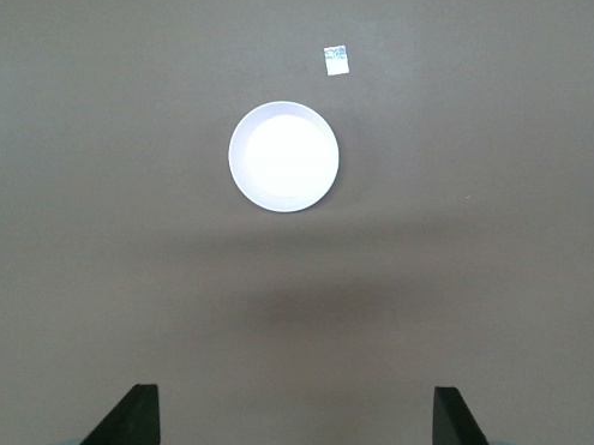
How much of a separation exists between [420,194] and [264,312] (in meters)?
0.24

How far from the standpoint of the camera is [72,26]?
53.4cm

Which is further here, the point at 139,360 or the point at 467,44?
the point at 139,360

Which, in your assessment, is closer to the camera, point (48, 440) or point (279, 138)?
point (279, 138)

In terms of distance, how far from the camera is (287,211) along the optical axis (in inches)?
21.95

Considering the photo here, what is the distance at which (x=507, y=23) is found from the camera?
50.1cm

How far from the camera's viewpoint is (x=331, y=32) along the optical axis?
1.697ft

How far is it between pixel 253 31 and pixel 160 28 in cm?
10.5

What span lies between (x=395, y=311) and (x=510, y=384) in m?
0.18

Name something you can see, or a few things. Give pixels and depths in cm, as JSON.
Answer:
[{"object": "small tag", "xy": [335, 59], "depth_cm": 52.2}, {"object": "white bowl", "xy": [282, 156], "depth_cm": 54.7}]

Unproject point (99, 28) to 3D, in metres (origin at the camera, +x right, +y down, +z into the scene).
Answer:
(-0.222, -0.218, 0.533)

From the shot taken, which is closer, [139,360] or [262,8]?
[262,8]

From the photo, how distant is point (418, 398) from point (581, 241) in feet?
0.93

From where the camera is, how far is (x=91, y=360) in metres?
0.61

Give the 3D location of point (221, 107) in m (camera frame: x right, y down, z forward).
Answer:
(-0.087, -0.133, 0.542)

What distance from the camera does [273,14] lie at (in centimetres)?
51.8

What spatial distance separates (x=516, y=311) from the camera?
1.846 feet

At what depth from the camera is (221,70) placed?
534 millimetres
